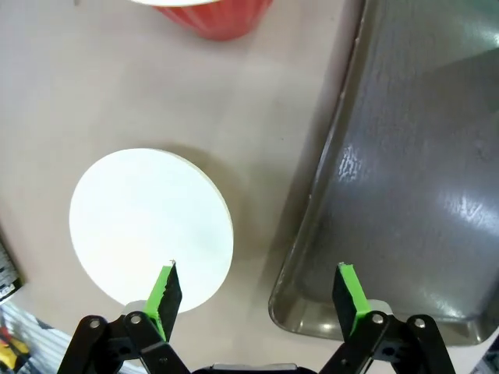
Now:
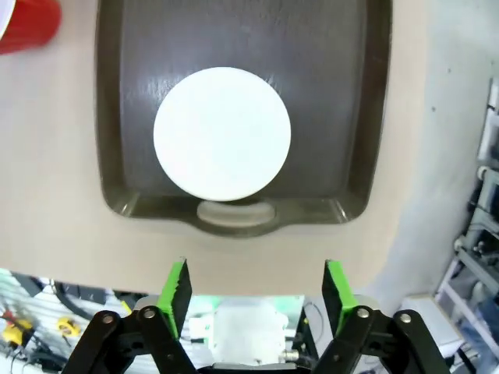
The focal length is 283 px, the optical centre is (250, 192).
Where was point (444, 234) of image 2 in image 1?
hidden
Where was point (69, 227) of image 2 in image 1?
hidden
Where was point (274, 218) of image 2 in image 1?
hidden
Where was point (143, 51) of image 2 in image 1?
[380, 124]
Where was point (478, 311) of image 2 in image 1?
out of view
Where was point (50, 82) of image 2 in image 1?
[216, 103]
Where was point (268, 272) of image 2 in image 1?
out of view
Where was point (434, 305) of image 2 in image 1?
out of view
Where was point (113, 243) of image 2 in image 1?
[230, 344]
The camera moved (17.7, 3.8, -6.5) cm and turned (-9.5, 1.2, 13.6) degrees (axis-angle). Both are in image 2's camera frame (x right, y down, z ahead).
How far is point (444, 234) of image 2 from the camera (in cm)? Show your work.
Match in image 1: hidden, so can't triangulate
Depth ≈ 150.5 cm
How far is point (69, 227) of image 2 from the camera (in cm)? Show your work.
Match in image 1: hidden, so can't triangulate
Depth ≈ 31.1 cm
